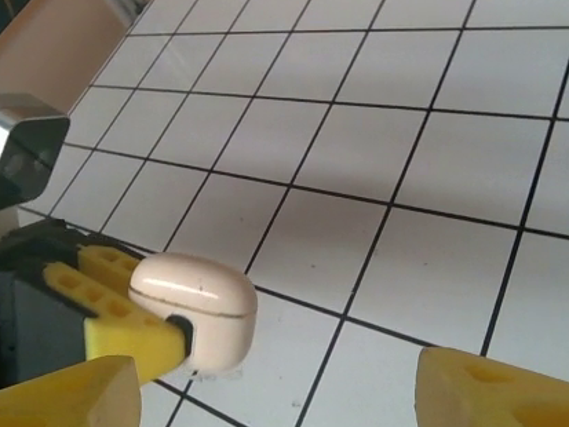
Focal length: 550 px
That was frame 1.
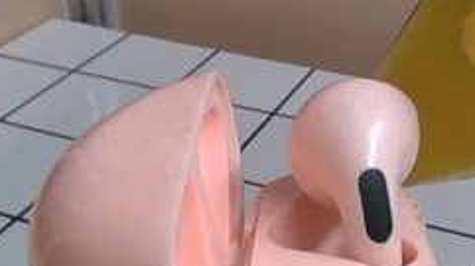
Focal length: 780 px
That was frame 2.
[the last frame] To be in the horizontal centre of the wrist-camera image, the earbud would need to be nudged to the left.
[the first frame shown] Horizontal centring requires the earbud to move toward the right.
